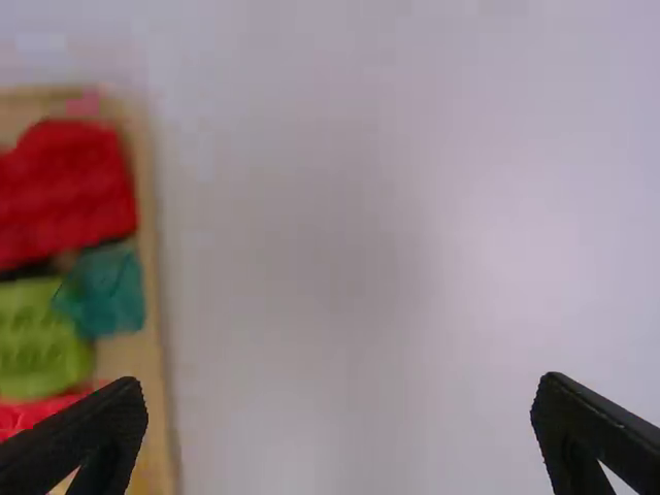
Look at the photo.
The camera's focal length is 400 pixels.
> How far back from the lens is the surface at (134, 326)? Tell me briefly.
About 21.0 cm.
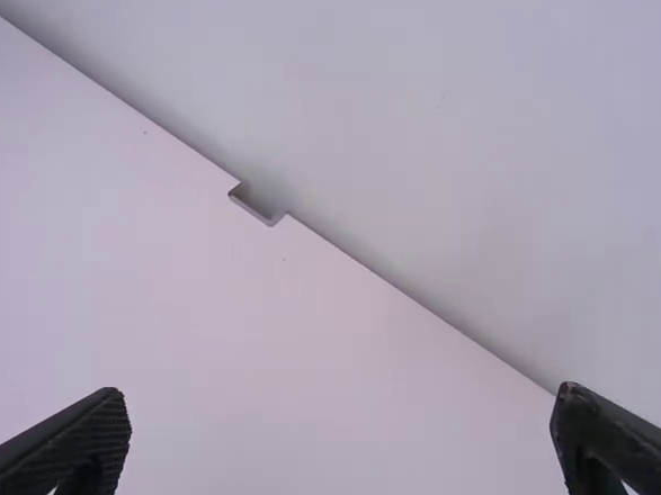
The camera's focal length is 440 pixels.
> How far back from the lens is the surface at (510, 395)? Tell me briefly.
About 46.3 cm.
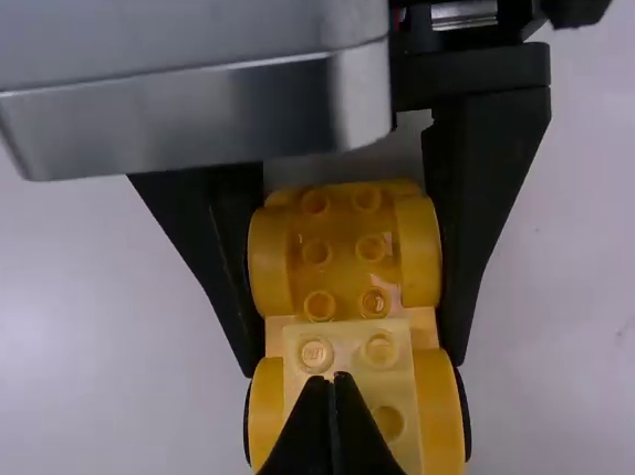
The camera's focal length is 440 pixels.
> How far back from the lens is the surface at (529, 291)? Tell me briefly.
About 14.0 cm.
